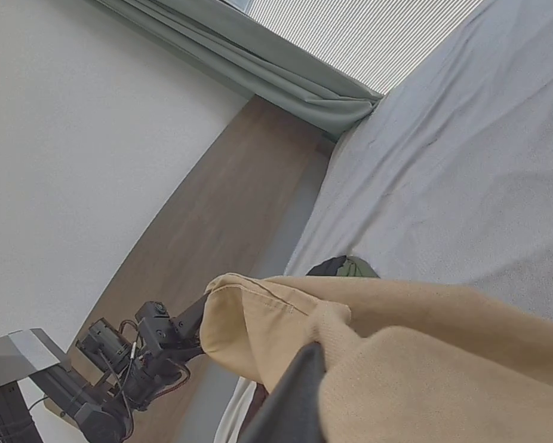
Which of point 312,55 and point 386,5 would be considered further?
point 312,55

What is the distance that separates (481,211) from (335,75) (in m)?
1.039

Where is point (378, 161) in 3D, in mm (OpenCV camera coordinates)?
(288, -167, 832)

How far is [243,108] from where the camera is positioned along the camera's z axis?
1.391 meters

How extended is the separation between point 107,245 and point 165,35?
3.196 ft

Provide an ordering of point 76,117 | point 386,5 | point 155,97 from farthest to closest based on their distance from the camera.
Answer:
point 155,97 → point 76,117 → point 386,5

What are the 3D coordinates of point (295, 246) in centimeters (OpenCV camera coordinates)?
(6.9, 9.1, 112.8)

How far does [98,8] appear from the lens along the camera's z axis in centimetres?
134.9

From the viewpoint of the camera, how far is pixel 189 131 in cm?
128.9

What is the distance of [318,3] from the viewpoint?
3.534 feet

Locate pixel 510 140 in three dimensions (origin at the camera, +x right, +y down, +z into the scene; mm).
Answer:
(344, -114, 367)

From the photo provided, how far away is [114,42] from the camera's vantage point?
1.321 m

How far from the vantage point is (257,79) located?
4.259ft

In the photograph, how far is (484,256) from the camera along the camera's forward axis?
331mm

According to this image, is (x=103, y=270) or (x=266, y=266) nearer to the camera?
(x=103, y=270)

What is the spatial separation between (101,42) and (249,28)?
771 millimetres

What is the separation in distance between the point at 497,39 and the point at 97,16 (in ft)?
5.909

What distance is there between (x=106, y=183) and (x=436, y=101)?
1123 mm

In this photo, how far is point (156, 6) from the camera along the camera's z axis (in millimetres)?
1196

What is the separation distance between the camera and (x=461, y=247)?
0.375 meters

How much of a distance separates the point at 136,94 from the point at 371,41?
104.5 cm

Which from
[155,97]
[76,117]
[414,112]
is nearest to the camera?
[414,112]

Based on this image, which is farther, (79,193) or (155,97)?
(155,97)
